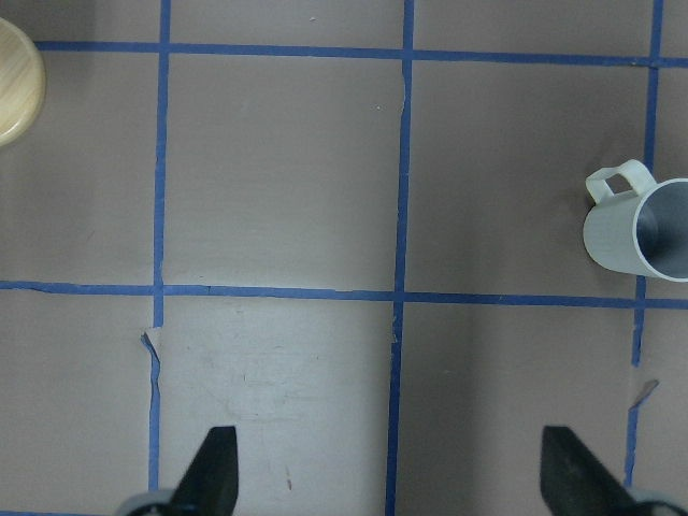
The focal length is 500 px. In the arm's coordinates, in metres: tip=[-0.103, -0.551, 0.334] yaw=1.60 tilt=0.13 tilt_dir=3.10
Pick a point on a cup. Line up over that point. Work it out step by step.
Cup: pixel (619, 242)
Spot straight below the gripper: (359, 322)
Gap right in the image ≈ 0.219 m
Gap up in the image ≈ 0.072 m
Image right, in the arm's axes = (cos(yaw), sin(yaw)) = (cos(1.60), sin(1.60)) = (-0.029, 1.000)
Image up, in the arm's axes = (-sin(yaw), cos(yaw)) = (-1.000, -0.029)
Move = gap right × image right + gap up × image up = 0.219 × (-0.029, 1.000) + 0.072 × (-1.000, -0.029) = (-0.078, 0.217) m
Goal = tip + move = (-0.103, -0.551) + (-0.078, 0.217) = (-0.181, -0.334) m
Length of the move = √((-0.078)² + 0.217²) = 0.231 m
Lined up before moving (within 0.02 m)? 0.231 ≥ 0.02, so no
